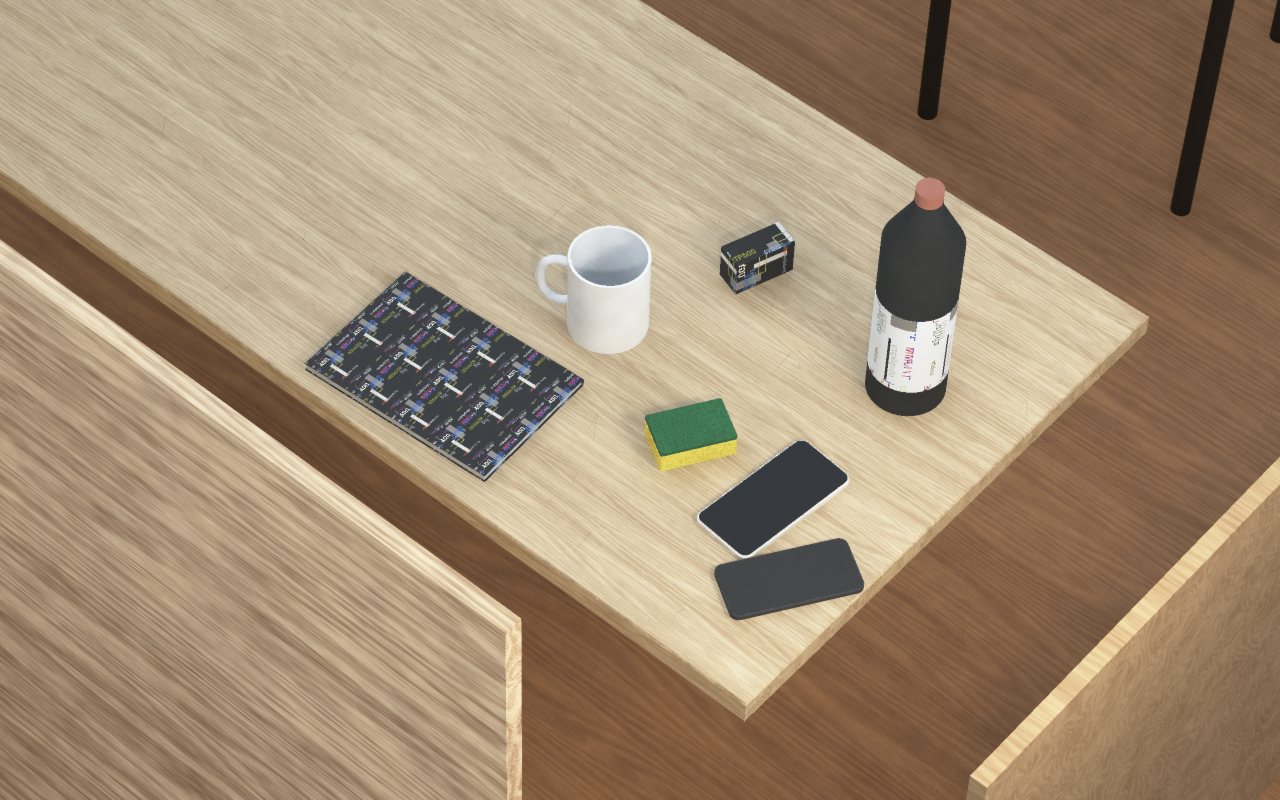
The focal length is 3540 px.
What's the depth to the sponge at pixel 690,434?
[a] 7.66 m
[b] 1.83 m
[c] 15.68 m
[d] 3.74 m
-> d
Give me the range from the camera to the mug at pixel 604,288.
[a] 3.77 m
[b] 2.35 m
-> a
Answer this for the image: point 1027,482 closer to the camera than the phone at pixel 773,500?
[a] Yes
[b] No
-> b
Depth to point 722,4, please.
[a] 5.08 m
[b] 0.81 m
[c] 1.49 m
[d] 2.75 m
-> a
